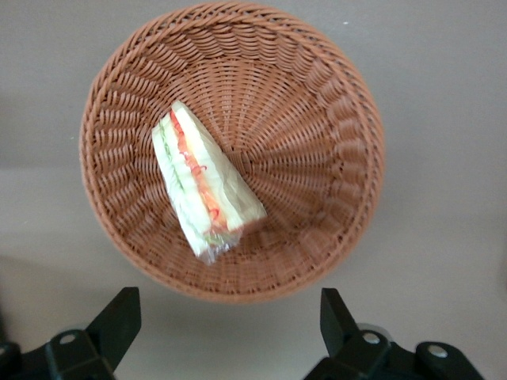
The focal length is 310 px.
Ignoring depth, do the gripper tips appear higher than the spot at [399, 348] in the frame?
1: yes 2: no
1: yes
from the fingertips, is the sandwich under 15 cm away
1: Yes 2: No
1: Yes
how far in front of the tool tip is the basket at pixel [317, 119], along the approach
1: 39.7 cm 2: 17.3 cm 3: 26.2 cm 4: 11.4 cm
2: 17.3 cm
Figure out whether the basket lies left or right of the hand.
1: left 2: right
2: right
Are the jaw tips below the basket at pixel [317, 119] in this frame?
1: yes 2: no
1: yes
